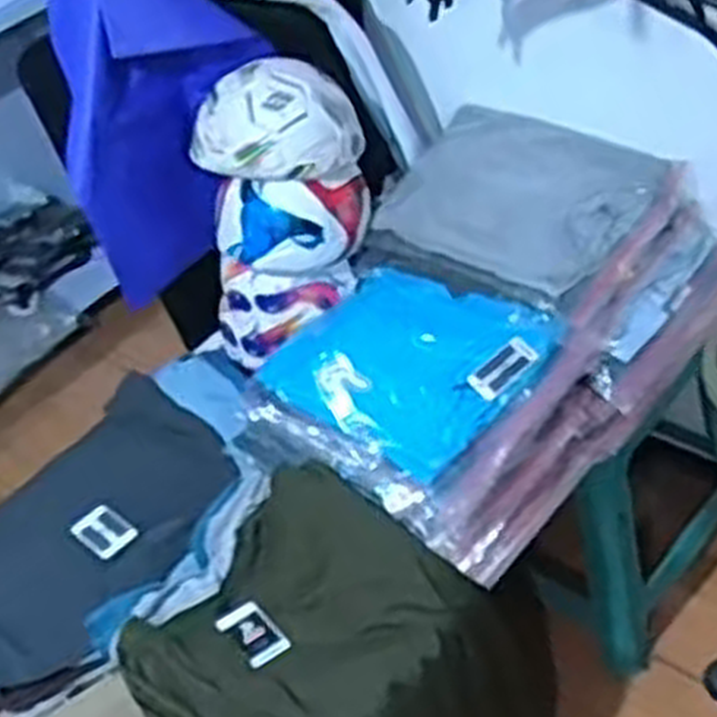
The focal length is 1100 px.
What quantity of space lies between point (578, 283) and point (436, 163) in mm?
327

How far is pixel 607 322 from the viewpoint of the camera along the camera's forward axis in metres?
1.33

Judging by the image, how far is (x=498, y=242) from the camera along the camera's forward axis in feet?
4.59

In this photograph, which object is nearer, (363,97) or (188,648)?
(188,648)

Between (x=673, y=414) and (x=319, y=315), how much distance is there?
640 millimetres

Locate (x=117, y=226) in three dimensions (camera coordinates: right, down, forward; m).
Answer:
(-0.312, -0.175, 1.480)

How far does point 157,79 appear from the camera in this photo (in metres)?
1.44

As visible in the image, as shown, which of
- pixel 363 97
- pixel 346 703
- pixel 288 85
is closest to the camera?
pixel 346 703

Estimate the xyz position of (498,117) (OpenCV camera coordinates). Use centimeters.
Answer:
(19.8, -34.2, 153.6)

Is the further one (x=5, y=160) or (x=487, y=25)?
(x=5, y=160)

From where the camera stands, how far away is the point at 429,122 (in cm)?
162.2

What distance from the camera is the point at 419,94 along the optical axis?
1.60 meters

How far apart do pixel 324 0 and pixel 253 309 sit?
41.5 cm

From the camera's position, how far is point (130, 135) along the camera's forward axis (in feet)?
4.75

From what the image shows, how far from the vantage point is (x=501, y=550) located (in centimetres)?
132.0

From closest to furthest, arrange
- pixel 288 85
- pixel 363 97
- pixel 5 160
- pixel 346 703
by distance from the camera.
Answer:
pixel 346 703 < pixel 288 85 < pixel 363 97 < pixel 5 160

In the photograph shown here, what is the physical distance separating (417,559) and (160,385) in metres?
0.52

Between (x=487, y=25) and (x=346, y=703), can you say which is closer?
(x=346, y=703)

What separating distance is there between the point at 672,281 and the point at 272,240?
20.27 inches

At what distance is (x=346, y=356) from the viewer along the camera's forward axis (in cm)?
141.4

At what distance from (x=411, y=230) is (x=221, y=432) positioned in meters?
0.37

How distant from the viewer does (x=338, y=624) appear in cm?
129.6

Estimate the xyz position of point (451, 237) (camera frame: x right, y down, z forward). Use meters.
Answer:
(0.122, -0.159, 1.437)
